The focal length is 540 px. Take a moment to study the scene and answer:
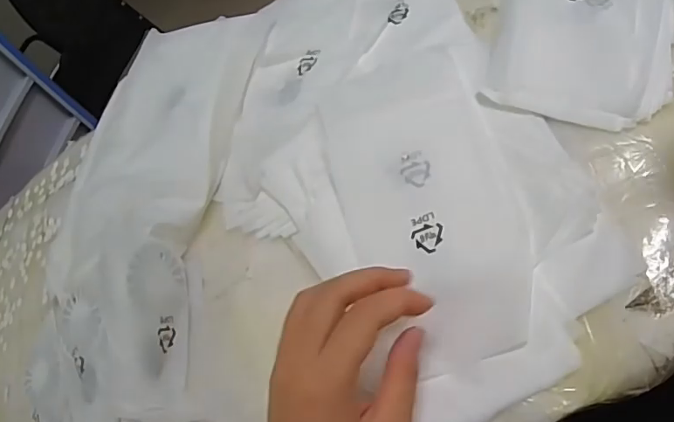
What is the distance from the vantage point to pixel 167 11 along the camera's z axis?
246.0cm

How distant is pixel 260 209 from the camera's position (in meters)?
0.396

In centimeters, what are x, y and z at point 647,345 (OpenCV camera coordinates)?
(16.4, 7.0, 24.4)

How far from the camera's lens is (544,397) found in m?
0.267

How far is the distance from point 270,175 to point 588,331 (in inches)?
9.46

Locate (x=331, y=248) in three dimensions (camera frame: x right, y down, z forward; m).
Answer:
(-0.004, 0.024, 0.345)

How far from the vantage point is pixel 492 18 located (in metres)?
0.389

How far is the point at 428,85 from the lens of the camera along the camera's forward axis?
36.8 centimetres

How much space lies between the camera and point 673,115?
0.290 metres

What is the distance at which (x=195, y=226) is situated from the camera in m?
0.409

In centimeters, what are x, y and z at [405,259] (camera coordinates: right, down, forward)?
(4.1, 2.9, 31.9)

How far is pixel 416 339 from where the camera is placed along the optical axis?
265 millimetres

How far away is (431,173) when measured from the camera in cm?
33.5
